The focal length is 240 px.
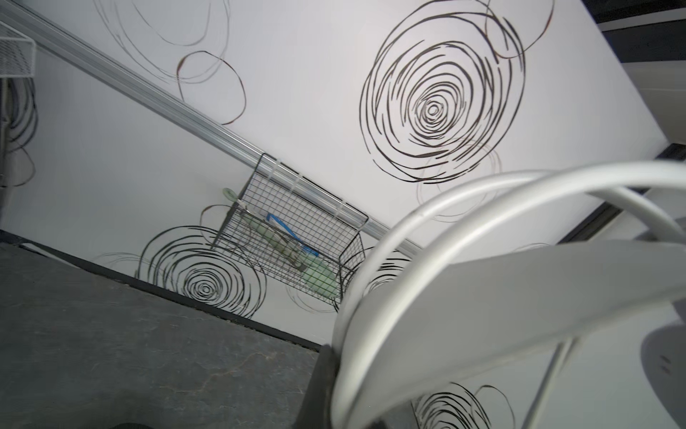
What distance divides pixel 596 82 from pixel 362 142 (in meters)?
0.48

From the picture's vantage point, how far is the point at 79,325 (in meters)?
0.46

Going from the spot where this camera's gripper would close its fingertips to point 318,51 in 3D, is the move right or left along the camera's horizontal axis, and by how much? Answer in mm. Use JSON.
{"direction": "left", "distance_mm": 38}

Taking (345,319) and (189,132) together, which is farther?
(189,132)

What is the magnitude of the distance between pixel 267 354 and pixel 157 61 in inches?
25.34

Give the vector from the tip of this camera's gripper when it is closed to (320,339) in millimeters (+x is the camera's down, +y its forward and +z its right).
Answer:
(310, 669, -62)

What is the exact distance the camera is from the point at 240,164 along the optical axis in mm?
513

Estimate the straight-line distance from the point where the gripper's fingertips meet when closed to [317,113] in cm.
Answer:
45.1

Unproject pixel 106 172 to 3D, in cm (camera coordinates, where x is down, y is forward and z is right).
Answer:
(-9.1, 50.2, -49.1)

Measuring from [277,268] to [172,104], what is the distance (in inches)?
16.12

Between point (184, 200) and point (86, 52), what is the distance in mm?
270

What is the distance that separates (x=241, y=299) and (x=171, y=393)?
0.791 feet

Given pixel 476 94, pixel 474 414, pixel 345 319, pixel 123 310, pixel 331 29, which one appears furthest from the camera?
pixel 474 414

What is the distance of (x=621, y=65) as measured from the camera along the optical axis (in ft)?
1.53

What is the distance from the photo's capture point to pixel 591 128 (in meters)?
0.52

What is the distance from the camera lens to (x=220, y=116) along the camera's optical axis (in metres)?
0.47

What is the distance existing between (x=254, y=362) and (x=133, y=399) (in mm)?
234

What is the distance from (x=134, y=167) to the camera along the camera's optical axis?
0.50 metres

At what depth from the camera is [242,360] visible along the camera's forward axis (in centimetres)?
58.4

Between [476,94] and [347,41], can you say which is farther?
[476,94]

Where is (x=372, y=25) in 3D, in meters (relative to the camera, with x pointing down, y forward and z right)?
(-0.311, 0.414, 0.055)

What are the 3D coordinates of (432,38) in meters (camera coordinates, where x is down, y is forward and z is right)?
(-0.300, 0.427, 0.165)

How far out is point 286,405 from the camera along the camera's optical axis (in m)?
0.56

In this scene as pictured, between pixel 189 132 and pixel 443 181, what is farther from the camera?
pixel 443 181

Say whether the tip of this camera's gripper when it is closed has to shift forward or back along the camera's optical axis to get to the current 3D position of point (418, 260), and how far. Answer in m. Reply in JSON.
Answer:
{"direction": "back", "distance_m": 0.036}

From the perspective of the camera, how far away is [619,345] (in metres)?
0.51

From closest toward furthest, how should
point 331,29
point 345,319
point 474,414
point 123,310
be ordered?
point 345,319 → point 331,29 → point 123,310 → point 474,414
